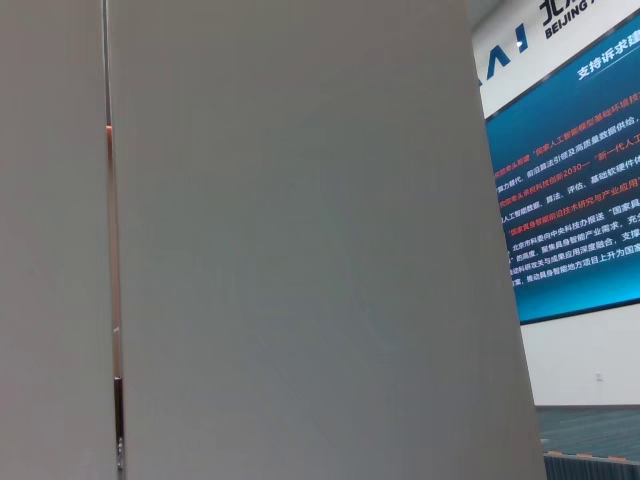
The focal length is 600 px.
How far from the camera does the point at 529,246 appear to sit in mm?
6452

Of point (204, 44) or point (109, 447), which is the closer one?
point (109, 447)

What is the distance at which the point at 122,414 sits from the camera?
428 mm

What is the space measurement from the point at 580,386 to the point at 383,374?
5.478m

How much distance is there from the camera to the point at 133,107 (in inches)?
18.95

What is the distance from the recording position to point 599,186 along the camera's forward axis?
5.574m

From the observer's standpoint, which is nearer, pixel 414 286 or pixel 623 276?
pixel 414 286

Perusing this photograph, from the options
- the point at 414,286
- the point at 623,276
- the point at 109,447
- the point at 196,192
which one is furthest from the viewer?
the point at 623,276

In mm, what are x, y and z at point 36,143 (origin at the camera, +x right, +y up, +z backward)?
(-210, 71, -442)

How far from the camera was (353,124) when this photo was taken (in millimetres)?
575

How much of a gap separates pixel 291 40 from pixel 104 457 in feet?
1.259

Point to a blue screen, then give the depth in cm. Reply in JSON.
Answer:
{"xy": [570, 180], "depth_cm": 588.2}

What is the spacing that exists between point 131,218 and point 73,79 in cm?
11.5

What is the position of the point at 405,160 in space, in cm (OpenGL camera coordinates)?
(7.7, 8.0, -59.5)

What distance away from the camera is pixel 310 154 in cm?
54.6

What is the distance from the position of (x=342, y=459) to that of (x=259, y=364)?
104 mm

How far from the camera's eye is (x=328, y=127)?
1.842ft

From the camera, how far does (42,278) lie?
423 mm
